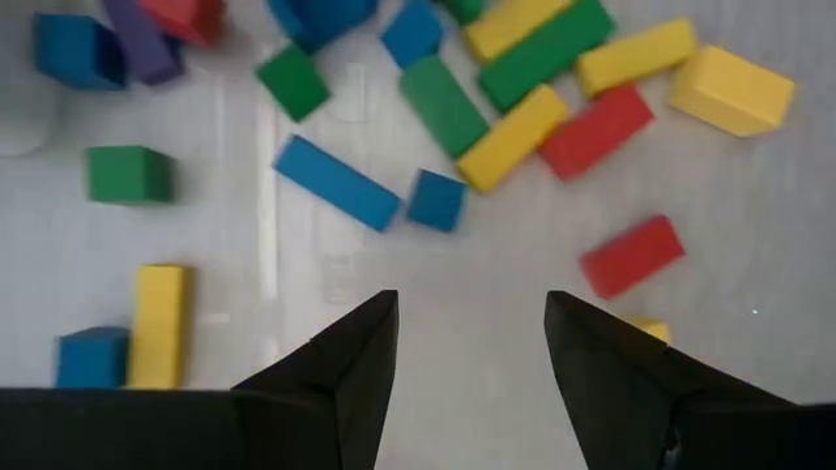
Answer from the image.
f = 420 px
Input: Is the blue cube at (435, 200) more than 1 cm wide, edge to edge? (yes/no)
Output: yes
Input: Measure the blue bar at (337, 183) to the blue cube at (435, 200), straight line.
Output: 6.0 cm
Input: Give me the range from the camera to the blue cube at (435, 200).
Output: 24.3 cm
